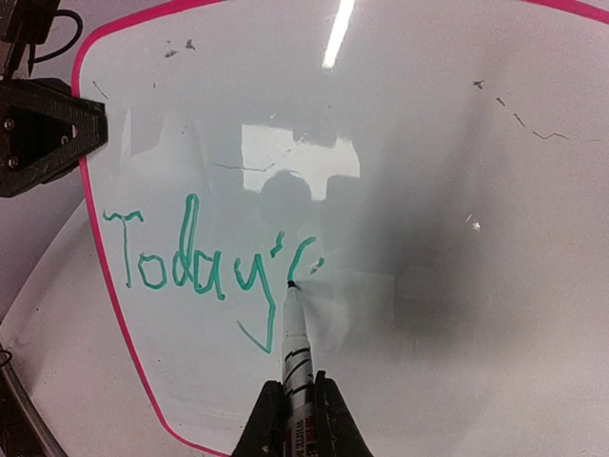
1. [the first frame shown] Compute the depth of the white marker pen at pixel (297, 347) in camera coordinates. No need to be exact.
about 4 inches
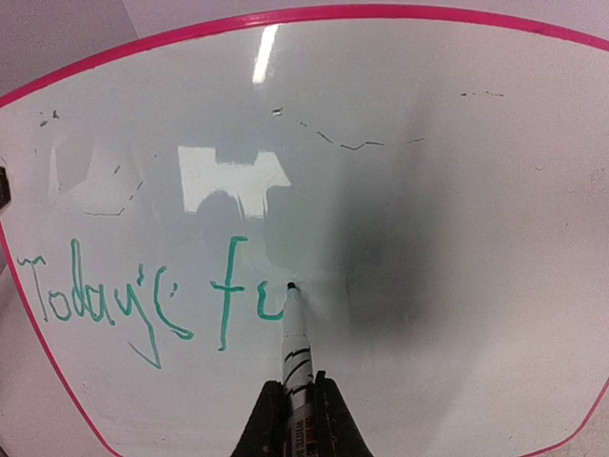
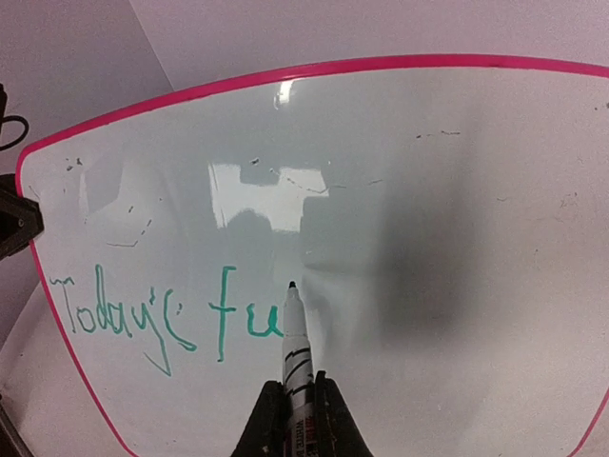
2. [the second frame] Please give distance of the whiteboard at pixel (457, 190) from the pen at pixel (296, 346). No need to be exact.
about 4 inches
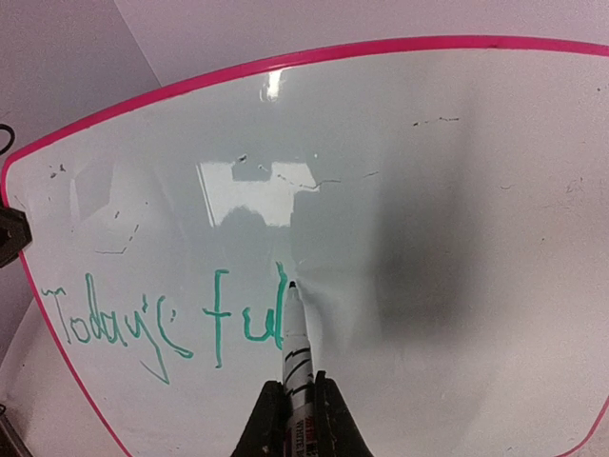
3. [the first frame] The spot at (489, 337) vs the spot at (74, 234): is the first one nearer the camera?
yes
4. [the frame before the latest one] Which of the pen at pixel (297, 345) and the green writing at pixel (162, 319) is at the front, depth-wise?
the pen
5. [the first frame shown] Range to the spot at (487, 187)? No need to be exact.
about 4 inches
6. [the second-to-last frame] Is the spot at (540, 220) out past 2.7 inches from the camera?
yes
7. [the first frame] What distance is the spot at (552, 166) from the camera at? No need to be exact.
about 4 inches
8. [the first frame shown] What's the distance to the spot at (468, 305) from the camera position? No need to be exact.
about 5 inches
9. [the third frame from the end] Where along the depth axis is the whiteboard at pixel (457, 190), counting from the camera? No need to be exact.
about 5 inches
